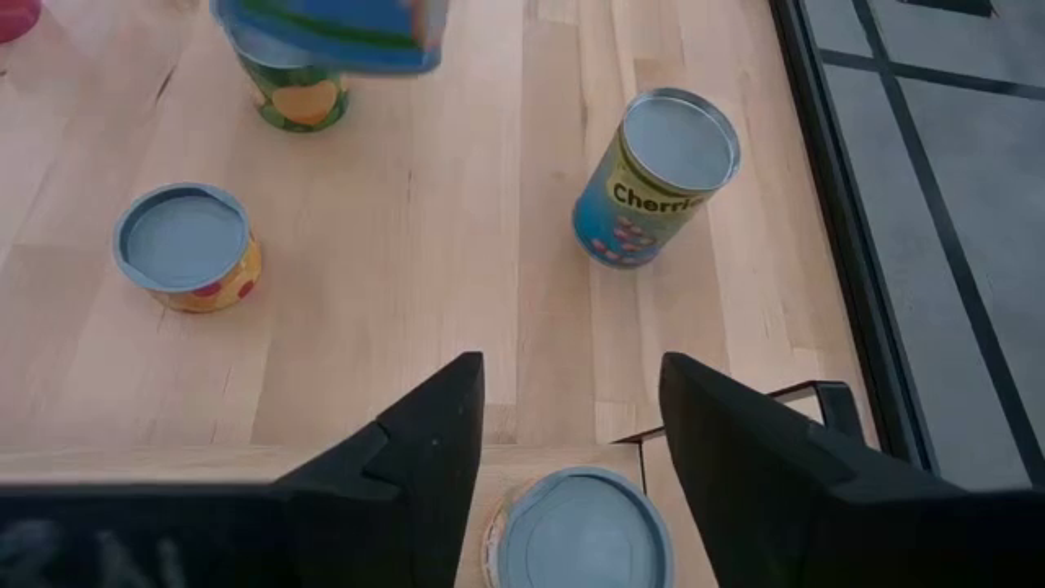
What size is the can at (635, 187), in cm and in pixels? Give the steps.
Real span ≈ 11.3 cm
Endpoints: (581, 243), (714, 106)
Span in pixels = sqrt((714 - 581)^2 + (243 - 106)^2) = 191 px
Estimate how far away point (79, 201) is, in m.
0.303
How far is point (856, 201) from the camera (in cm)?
40.6
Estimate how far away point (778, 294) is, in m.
0.377
